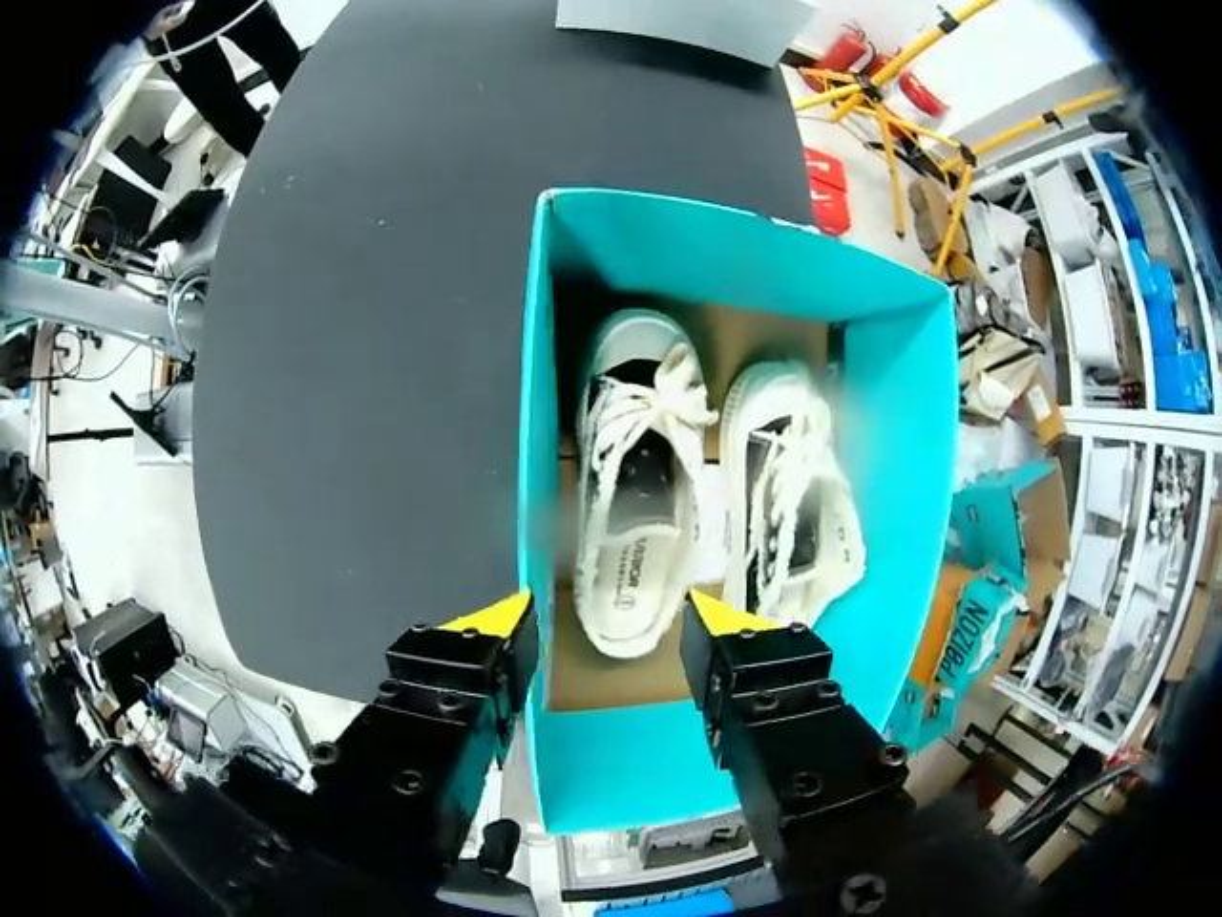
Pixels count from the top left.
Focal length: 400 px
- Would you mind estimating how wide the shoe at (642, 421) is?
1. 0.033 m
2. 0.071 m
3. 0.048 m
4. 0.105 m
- 2.
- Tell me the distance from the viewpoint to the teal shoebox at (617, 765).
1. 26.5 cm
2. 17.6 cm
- 1.
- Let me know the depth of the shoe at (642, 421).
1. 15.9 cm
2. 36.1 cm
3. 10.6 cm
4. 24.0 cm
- 4.
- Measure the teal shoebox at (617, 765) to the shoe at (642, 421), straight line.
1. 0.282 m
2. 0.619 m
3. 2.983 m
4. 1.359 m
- 1.
